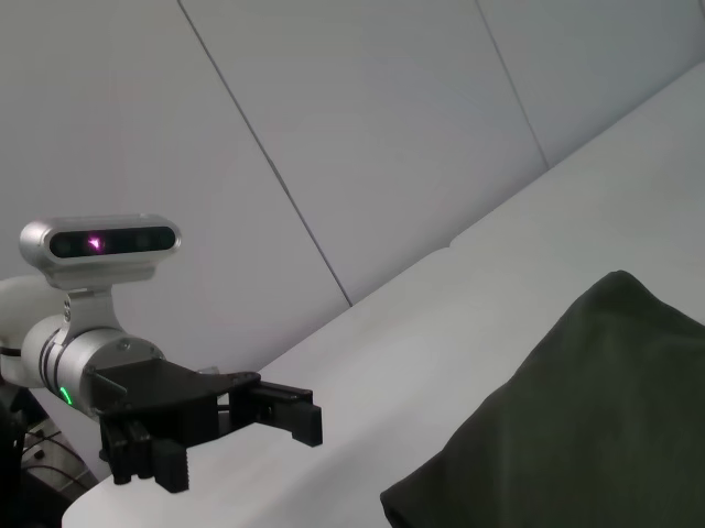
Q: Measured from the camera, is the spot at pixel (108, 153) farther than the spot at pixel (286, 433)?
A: Yes.
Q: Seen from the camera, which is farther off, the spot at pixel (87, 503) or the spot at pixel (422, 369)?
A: The spot at pixel (87, 503).
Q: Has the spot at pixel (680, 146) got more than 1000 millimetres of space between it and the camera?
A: No.
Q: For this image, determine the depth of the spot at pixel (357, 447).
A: 581 millimetres.
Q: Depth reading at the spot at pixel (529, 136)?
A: 1041 millimetres.
